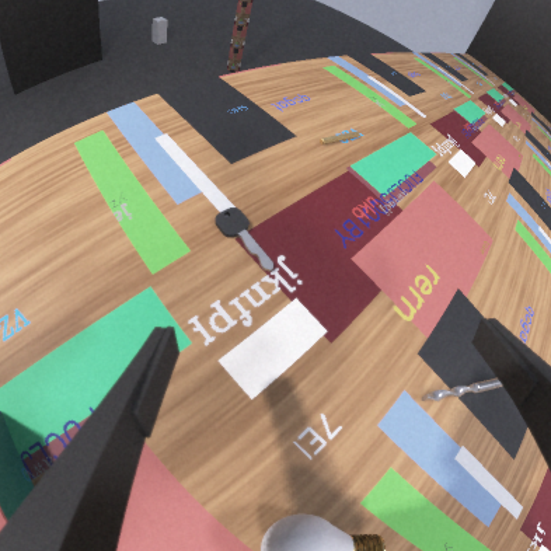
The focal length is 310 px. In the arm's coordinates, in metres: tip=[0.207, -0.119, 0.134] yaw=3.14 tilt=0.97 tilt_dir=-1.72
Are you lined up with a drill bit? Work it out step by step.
Drill bit: at (463, 390)
Spot straight below the gripper: (290, 373)
Gap right in the picture ≈ 0.111 m
Gap up in the picture ≈ -0.019 m
Picture right, in the arm's axes = (cos(yaw), sin(yaw)) = (cos(3.14), sin(3.14)) = (-1.000, 0.002)
Picture up, in the arm's axes = (-sin(yaw), cos(yaw)) = (-0.002, -1.000)
Move = gap right · picture right + gap up · picture up = 0.111 · (-1.000, 0.002) + (-0.019) · (-0.002, -1.000) = (-0.111, 0.019) m
Target = tip + move = (0.207, -0.119) + (-0.111, 0.019) = (0.096, -0.100) m
Length of the move = √((-0.111)² + 0.019²) = 0.113 m
Lined up (within 0.02 m)? 0.113 ≥ 0.02, so no
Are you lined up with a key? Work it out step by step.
Key: at (240, 229)
Spot straight below the gripper: (290, 373)
Gap right in the picture ≈ -0.030 m
Gap up in the picture ≈ 0.083 m
Picture right, in the arm's axes = (cos(yaw), sin(yaw)) = (cos(3.14), sin(3.14)) = (-1.000, 0.002)
Picture up, in the arm's axes = (-sin(yaw), cos(yaw)) = (-0.002, -1.000)
Move = gap right · picture right + gap up · picture up = -0.030 · (-1.000, 0.002) + 0.083 · (-0.002, -1.000) = (0.030, -0.083) m
Target = tip + move = (0.207, -0.119) + (0.030, -0.083) = (0.237, -0.202) m
Length of the move = √(0.030² + (-0.083)²) = 0.088 m
Lined up (within 0.02 m)? 0.088 ≥ 0.02, so no
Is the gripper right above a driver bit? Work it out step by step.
Driver bit: at (339, 138)
Spot straight below the gripper: (290, 373)
Gap right in the picture ≈ 0.049 m
Gap up in the picture ≈ 0.193 m
Picture right, in the arm's axes = (cos(yaw), sin(yaw)) = (cos(3.14), sin(3.14)) = (-1.000, 0.002)
Picture up, in the arm's axes = (-sin(yaw), cos(yaw)) = (-0.002, -1.000)
Move = gap right · picture right + gap up · picture up = 0.049 · (-1.000, 0.002) + 0.193 · (-0.002, -1.000) = (-0.049, -0.193) m
Target = tip + move = (0.207, -0.119) + (-0.049, -0.193) = (0.158, -0.312) m
Length of the move = √((-0.049)² + (-0.193)²) = 0.199 m
Lined up (within 0.02 m)? 0.199 ≥ 0.02, so no
